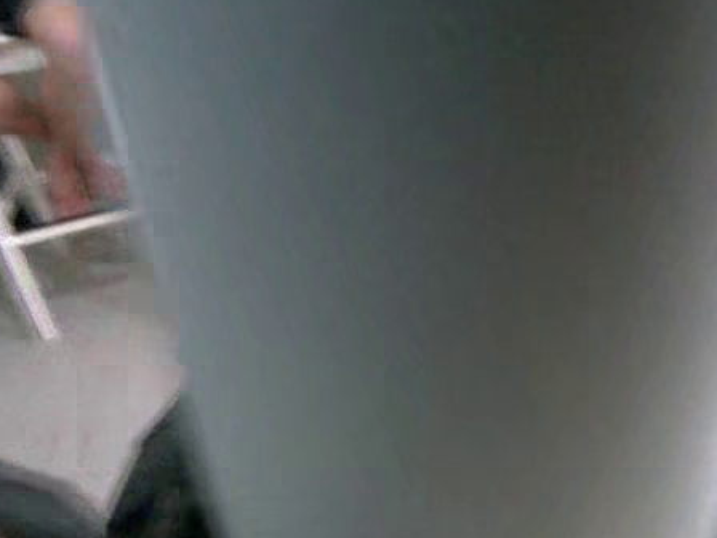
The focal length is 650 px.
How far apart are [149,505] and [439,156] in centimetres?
4.6

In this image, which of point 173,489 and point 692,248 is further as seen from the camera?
point 173,489

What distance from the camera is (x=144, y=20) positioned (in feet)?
0.15

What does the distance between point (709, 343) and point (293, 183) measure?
3.5cm

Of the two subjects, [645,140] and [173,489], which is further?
[173,489]

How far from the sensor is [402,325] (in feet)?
0.16

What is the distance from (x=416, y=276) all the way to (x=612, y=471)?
0.03m

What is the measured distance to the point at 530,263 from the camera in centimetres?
4.6

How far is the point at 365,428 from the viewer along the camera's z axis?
0.180 ft

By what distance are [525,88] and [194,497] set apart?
0.166 ft

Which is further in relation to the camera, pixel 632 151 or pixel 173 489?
pixel 173 489

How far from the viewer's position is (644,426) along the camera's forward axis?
0.05 meters

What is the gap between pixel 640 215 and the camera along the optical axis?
4.4cm

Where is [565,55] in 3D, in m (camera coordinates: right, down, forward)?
(0.013, -0.014, 0.040)

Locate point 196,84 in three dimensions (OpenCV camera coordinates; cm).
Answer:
(-1.2, -1.3, 4.7)

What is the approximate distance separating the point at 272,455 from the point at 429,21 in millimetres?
41

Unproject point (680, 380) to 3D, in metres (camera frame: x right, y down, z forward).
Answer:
(0.026, 0.009, 0.052)

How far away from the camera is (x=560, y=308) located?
0.155 feet

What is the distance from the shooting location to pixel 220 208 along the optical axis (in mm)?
50

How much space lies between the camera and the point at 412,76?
0.137ft
